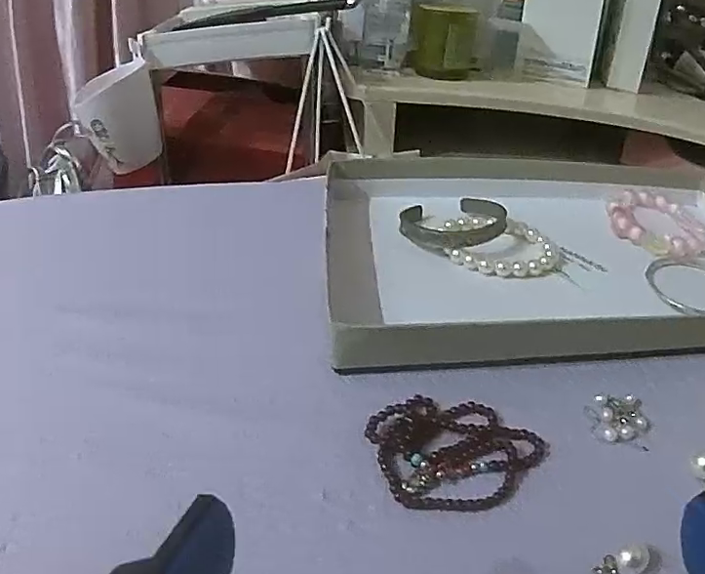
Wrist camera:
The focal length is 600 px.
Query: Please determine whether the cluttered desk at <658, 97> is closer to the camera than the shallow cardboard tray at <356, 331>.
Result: no
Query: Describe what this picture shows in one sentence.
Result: A shallow open box holding bracelets sits on a pale purple cloth, with a dark beaded strand and pearl-like pieces lying in front of it and a cluttered shelf behind.
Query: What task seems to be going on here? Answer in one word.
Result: Sorting
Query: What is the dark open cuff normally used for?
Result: It is worn around the wrist as jewelry.
